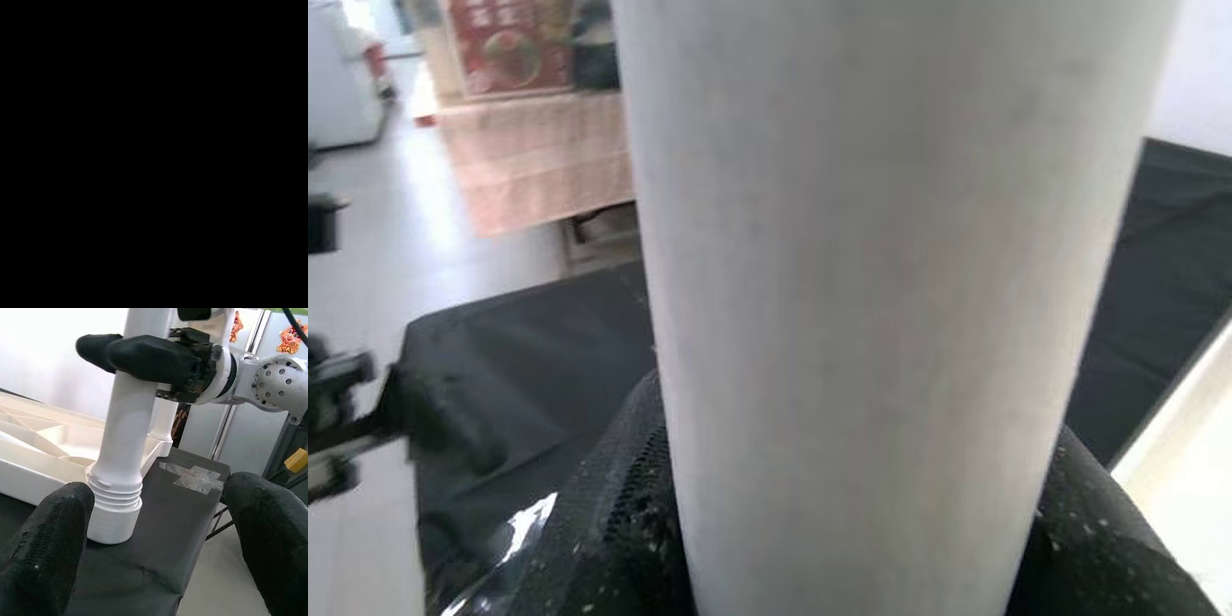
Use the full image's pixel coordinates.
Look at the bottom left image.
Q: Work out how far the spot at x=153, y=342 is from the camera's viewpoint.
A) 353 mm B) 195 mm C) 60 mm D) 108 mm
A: B
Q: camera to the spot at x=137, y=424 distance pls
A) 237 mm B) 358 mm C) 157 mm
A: A
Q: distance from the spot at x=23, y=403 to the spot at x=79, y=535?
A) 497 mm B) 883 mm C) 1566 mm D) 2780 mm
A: A
